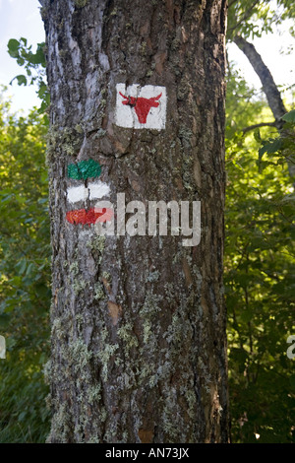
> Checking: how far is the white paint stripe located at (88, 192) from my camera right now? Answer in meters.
~1.12 m.
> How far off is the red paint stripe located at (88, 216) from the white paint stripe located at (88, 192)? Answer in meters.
~0.05 m.
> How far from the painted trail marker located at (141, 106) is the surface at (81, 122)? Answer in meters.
~0.14 m.
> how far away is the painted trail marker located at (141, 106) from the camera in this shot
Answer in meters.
~1.12 m.
